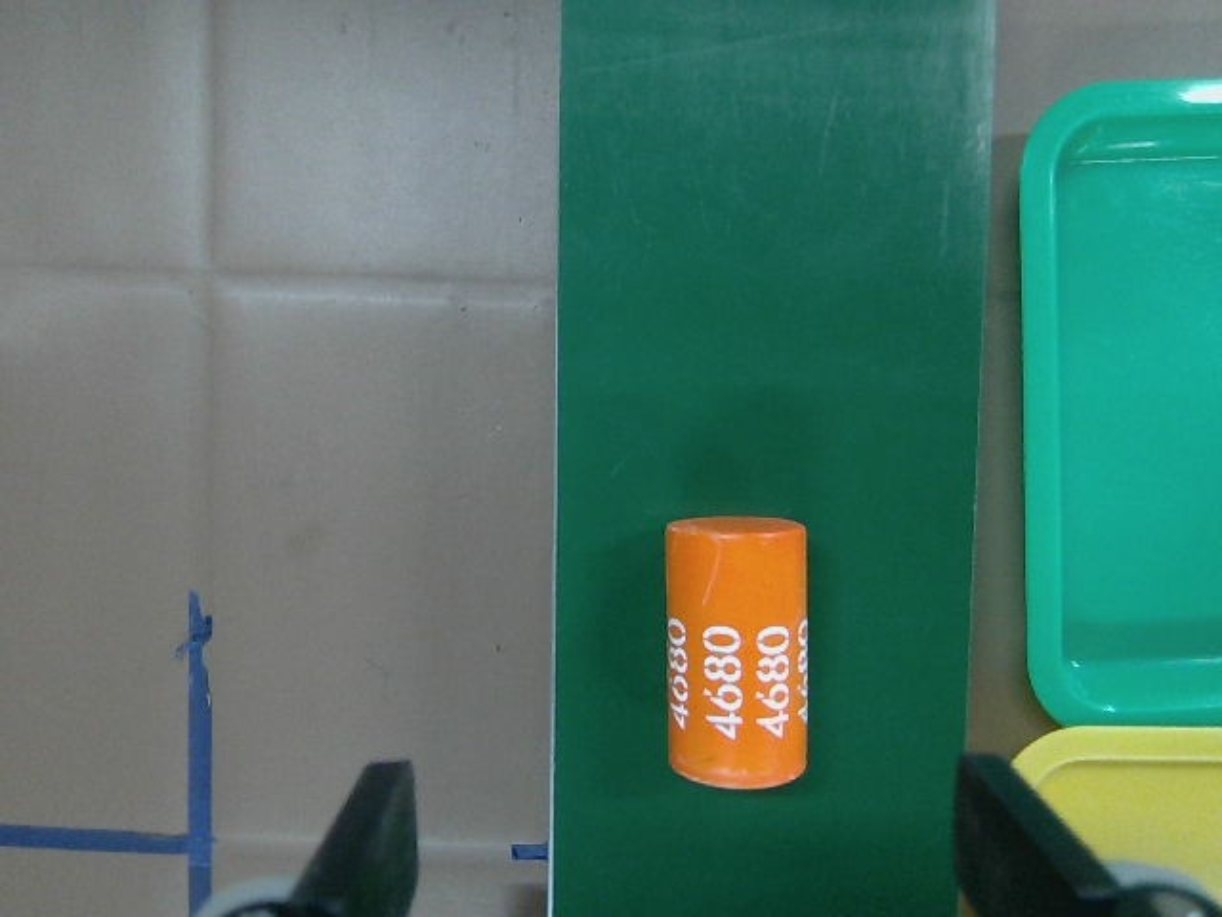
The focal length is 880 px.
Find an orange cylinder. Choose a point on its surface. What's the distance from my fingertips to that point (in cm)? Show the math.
Where the fingertips would meet: pixel (682, 784), depth ≈ 16.0 cm
Orange cylinder: pixel (736, 568), depth ≈ 27.1 cm
Ahead = object depth - fingertip depth = 27.1 - 16.0 = 11.1 cm
Right of the fingertips ≈ 2.4 cm
Down from the fingertips ≈ -2.4 cm
Distance = √(ahead² + right² + down²) = √(11.1² + 2.4² + (-2.4)²) = 11.6 cm
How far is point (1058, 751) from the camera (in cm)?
35.4
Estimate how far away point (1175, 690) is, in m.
0.363
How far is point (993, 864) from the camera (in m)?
0.131
